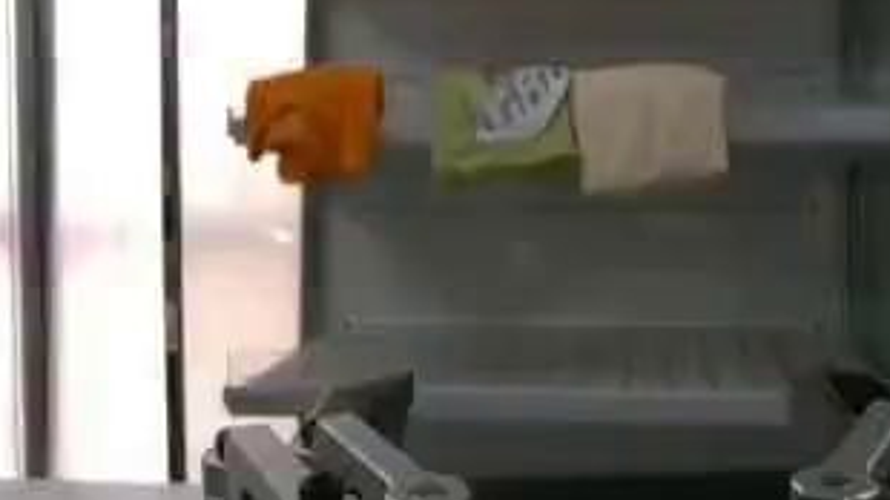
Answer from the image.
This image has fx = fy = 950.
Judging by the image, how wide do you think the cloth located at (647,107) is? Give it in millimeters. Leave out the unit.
187
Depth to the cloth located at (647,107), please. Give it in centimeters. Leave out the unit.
122.7
